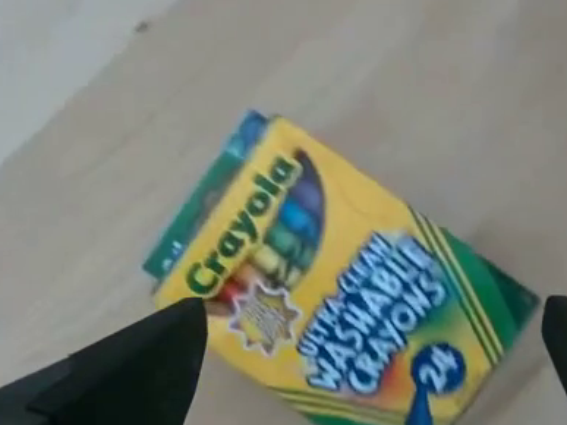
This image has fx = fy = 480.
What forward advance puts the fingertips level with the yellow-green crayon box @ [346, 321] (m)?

0.031

